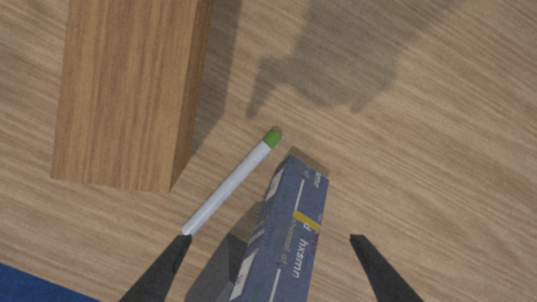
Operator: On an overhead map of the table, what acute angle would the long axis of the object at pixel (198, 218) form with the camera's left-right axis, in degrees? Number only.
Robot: 47
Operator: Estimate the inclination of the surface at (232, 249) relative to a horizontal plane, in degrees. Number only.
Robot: 90
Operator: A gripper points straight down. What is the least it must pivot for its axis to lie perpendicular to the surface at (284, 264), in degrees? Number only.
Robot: 50
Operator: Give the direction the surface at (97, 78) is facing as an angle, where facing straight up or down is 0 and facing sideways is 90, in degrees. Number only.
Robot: 0
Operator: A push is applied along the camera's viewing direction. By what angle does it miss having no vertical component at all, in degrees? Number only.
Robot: 79
